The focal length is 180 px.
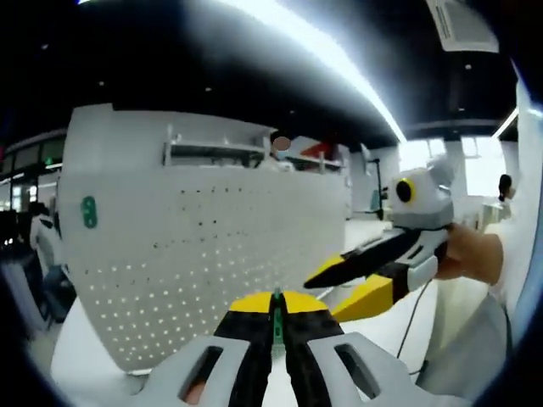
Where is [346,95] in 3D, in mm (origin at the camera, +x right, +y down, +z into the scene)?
(1201, -1855, 2396)

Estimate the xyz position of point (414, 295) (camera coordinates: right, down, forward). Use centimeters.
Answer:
(43.7, 27.5, 38.2)

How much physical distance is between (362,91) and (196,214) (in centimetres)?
305.1

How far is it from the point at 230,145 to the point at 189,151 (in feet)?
1.91

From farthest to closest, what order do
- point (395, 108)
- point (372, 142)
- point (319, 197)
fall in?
point (372, 142) > point (395, 108) > point (319, 197)

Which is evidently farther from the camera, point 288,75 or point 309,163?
point 309,163

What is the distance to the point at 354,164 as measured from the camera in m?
5.22

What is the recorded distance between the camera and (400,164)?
4.29 meters

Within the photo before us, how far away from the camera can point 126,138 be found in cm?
183.3

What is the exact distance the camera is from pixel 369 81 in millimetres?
2004

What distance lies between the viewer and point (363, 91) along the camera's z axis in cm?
216.9

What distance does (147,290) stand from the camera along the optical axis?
0.20 meters

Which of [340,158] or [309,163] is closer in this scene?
[309,163]

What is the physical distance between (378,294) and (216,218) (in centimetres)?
25.8

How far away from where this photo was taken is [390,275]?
98 millimetres

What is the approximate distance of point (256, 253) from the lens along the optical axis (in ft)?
1.12

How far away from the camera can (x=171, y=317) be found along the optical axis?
8.84 inches

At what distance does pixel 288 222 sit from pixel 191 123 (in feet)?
9.39

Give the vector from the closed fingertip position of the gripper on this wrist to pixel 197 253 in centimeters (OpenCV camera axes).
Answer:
(-12.1, 2.3, 14.0)

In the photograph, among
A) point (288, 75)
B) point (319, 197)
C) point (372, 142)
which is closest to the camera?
point (319, 197)

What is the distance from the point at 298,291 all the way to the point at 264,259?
15.5 centimetres

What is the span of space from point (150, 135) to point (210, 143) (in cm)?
105.9

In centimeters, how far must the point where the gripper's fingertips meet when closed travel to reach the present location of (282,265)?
27.7

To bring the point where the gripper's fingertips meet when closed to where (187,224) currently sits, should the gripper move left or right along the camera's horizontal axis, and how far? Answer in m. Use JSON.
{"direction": "left", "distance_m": 0.132}

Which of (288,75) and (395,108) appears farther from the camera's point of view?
(395,108)

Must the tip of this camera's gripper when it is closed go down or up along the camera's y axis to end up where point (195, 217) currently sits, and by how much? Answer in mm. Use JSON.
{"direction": "up", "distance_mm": 34}

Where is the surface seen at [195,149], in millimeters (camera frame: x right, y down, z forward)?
(-1062, -779, 2188)
